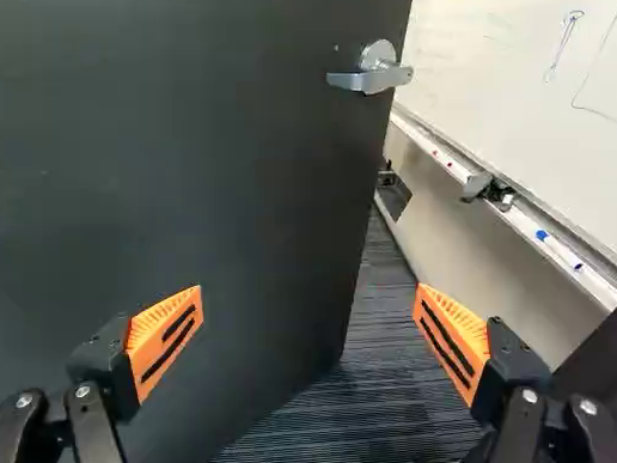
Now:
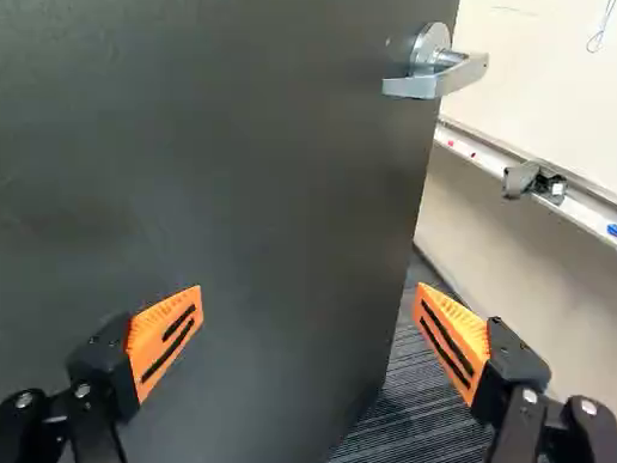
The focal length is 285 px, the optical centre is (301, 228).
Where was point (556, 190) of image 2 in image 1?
[506, 200]
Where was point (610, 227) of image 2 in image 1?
[538, 233]
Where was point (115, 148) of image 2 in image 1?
[138, 81]
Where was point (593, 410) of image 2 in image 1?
on the gripper
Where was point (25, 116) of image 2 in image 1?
[95, 53]
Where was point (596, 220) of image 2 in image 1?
[529, 226]
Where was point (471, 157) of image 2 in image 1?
[447, 166]
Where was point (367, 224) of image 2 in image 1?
[320, 187]
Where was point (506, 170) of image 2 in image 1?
[468, 178]
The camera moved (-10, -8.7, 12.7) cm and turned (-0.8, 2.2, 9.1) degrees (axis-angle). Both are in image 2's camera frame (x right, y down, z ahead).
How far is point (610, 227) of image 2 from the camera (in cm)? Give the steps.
Match in image 1: (538, 233)
Lens distortion: too large to triangulate
Estimated depth ≈ 58.0 cm
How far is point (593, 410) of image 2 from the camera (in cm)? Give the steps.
Match in image 1: it moves with the camera, so can't triangulate
Estimated depth ≈ 9.5 cm
